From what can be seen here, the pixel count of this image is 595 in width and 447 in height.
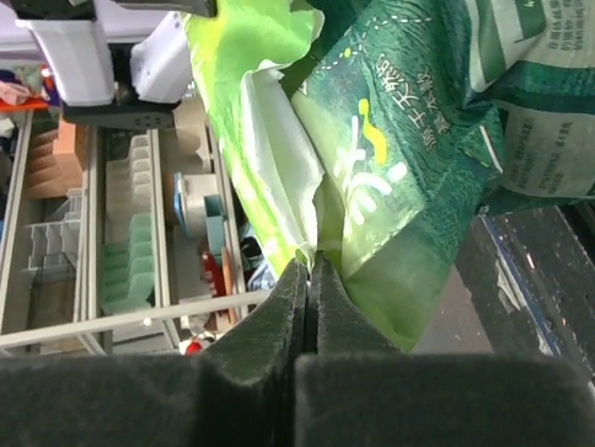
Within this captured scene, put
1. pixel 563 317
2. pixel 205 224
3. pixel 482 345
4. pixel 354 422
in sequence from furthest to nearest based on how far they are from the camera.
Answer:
pixel 205 224 → pixel 482 345 → pixel 563 317 → pixel 354 422

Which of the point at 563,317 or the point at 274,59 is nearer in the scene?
the point at 274,59

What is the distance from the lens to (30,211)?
95.52 inches

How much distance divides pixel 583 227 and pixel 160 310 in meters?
1.845

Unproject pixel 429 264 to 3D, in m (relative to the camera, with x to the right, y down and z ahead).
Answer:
(0.034, 0.010, 0.124)

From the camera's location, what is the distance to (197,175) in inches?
97.40

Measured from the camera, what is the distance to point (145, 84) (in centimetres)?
56.2

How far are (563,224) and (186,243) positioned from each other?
7.505ft

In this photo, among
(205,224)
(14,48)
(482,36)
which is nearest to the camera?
(482,36)

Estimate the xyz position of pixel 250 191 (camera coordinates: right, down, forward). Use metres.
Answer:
(-0.016, -0.011, 0.163)

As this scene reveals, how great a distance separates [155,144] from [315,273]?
2.636 metres

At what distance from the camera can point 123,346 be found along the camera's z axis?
2133 millimetres

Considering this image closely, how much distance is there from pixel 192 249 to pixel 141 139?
0.738m

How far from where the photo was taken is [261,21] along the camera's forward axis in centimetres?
17.0

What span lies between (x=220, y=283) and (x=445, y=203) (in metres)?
2.239

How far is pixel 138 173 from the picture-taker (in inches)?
101.70

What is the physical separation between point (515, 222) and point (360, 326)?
9.07 inches

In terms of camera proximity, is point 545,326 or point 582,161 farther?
point 545,326

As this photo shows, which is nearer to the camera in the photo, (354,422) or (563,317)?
(354,422)

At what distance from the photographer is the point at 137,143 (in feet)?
8.851

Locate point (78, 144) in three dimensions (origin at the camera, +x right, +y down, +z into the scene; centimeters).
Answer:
(-111.3, -40.3, 251.8)

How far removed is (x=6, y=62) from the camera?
0.730 m

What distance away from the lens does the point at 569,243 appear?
0.242m
